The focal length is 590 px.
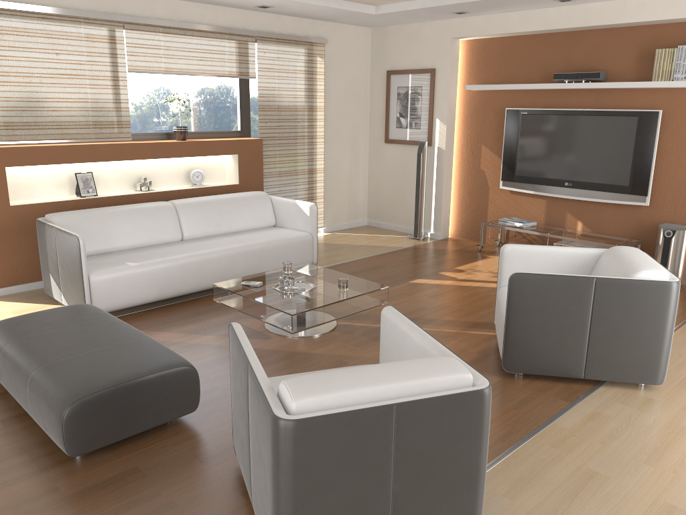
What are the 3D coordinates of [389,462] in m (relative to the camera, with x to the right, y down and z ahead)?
(0.15, 0.65, 1.89)

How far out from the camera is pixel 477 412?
1956 mm

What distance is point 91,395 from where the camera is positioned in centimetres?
259

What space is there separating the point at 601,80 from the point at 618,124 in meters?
0.49

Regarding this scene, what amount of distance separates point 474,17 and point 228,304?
4.29m

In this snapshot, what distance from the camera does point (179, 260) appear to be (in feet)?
15.4

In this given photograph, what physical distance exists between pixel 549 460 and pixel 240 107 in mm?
5107

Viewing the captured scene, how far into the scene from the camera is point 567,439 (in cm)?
288

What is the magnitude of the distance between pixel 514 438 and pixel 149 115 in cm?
469

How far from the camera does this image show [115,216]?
4.92 metres

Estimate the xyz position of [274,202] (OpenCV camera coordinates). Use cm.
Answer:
(-69, -55, 600)

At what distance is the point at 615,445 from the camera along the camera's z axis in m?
2.83

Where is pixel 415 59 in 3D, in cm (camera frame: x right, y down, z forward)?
(86, -235, 706)

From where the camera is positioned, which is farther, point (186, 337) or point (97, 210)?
point (97, 210)

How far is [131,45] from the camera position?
17.7ft

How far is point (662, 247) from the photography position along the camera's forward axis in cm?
533

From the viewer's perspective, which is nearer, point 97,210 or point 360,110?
point 97,210

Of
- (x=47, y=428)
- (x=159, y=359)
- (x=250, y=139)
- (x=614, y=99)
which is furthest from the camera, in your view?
(x=250, y=139)

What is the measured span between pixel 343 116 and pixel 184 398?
17.0 feet

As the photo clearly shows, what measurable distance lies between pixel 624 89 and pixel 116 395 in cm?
527

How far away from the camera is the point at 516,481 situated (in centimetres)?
256

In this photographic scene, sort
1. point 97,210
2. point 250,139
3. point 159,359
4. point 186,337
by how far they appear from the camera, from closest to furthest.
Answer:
point 159,359 < point 186,337 < point 97,210 < point 250,139

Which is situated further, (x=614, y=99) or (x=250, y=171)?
(x=250, y=171)
